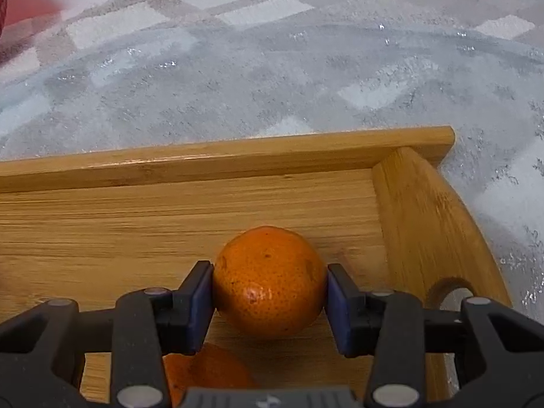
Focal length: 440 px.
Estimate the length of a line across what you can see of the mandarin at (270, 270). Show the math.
Actual size ≈ 3.6 cm
Edges: (270, 226), (270, 340)
Apparent size = 340 - 226 = 114 px
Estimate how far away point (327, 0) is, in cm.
42.4
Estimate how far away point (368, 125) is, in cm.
26.1
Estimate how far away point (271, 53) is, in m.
0.331
